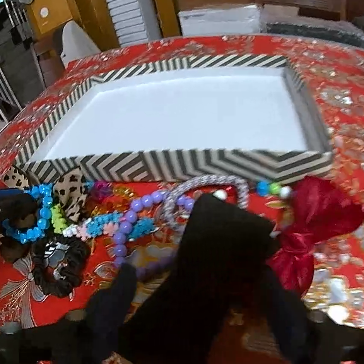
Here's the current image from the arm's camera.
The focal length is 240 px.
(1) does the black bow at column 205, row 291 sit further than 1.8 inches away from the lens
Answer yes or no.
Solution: Yes.
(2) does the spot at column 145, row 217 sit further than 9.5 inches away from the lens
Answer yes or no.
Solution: No.
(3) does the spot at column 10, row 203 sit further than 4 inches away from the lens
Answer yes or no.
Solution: Yes.
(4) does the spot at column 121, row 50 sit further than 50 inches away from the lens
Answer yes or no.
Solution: No.
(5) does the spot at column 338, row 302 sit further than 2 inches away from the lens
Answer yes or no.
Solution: Yes.
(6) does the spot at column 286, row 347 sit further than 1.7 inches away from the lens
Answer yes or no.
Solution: Yes.
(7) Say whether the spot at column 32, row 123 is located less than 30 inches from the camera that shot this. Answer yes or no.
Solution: Yes.
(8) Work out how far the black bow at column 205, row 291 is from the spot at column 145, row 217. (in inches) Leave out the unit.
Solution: 3.4
